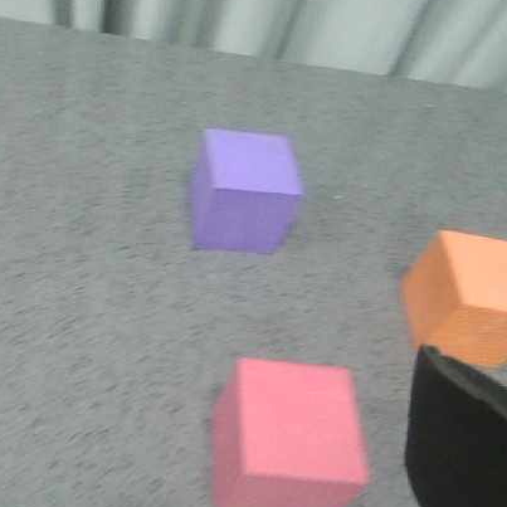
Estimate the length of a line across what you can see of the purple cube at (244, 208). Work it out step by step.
True size ≈ 8.2 cm
Opposite edges: (242, 251), (249, 134)
Apparent size = sqrt((249 - 242)^2 + (251 - 134)^2) = 117 px
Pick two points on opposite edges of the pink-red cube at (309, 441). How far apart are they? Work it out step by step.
True size ≈ 7.9 cm
Opposite edges: (213, 441), (362, 441)
Apparent size = 362 - 213 = 149 px
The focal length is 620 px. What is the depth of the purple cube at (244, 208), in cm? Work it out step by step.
Distance = focal length * true size / apparent size = 620 * 8.2 / 117 = 43.5 cm
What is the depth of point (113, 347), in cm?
37.1
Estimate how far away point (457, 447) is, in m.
0.09
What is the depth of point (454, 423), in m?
0.09
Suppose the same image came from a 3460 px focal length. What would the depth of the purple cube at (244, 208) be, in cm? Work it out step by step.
Distance = focal length * true size / apparent size = 3460 * 8.2 / 117 = 242.5 cm
